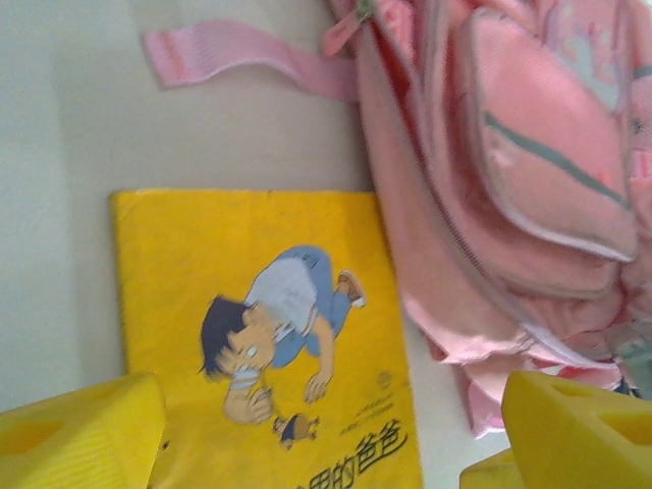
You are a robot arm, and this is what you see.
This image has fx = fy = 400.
### What lateral offset separates the pink strap located at x=188, y=55 from the gripper's fingertips, in m?
Left 0.069 meters.

### gripper to the backpack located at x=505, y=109: go left or go right?
Right.

### How should I move, left or right, to get my gripper in line with the yellow book located at x=261, y=313?
Left.

### Would a 0.3 meters advance of the TCP along its approach vector fall short of the pink strap located at x=188, y=55? Yes or no?
No.

